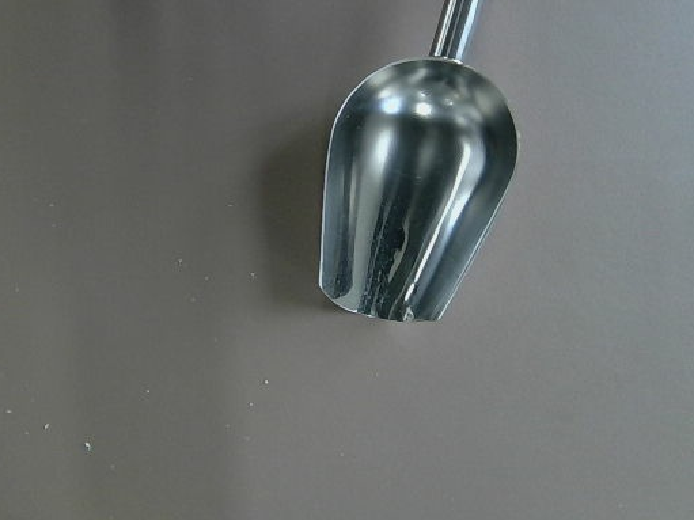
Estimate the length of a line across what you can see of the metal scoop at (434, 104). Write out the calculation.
Physical size ≈ 8.0 cm
Edges: (351, 96), (508, 111)
Apparent size = √((508 - 351)² + (111 - 96)²) = 158 px
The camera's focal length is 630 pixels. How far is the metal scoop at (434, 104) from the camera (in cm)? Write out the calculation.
Depth = focal length × physical size / apparent size = 630 × 8.0 / 158 = 31.9 cm
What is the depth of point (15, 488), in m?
0.38
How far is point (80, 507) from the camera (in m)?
0.38
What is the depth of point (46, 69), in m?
0.37
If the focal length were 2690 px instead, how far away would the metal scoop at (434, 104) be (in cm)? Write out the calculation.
Depth = focal length × physical size / apparent size = 2690 × 8.0 / 158 = 136.2 cm
